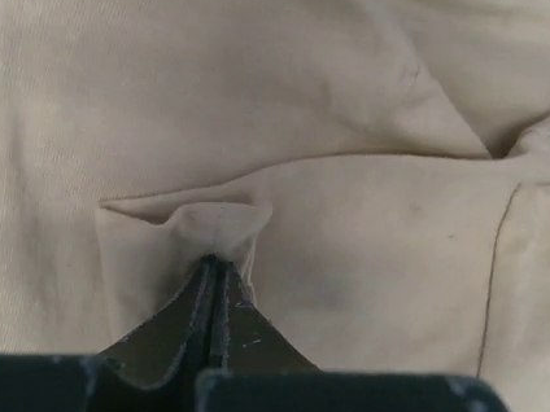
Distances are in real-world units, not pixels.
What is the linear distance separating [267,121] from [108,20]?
0.047 meters

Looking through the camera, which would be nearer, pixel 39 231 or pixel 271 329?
pixel 271 329

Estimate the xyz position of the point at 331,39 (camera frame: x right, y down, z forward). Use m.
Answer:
(0.015, -0.043, 0.134)

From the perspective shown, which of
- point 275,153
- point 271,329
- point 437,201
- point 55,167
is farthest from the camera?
point 437,201

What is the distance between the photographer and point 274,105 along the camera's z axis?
13.6 cm

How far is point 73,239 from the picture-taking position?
0.128 metres

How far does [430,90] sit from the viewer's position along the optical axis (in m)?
0.149

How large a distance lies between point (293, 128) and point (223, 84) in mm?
24

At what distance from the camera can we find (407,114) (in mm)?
149

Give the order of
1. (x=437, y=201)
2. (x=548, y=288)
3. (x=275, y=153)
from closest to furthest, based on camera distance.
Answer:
(x=275, y=153) → (x=437, y=201) → (x=548, y=288)

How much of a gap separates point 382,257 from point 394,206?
18 millimetres

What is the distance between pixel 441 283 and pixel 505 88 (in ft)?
0.220

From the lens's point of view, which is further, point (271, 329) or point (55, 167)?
point (55, 167)

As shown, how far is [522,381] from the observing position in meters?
0.200

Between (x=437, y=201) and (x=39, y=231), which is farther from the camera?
(x=437, y=201)

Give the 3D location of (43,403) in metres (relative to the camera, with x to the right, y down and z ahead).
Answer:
(-0.015, 0.013, 0.031)

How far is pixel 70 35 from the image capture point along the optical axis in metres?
0.112

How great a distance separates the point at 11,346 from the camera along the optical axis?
12.9cm

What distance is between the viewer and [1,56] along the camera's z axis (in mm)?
108

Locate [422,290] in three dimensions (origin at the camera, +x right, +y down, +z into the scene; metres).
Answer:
(0.050, 0.029, 0.178)

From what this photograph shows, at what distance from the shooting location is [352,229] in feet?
0.524

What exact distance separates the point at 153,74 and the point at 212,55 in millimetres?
15

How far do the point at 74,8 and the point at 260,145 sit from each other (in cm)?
5.7
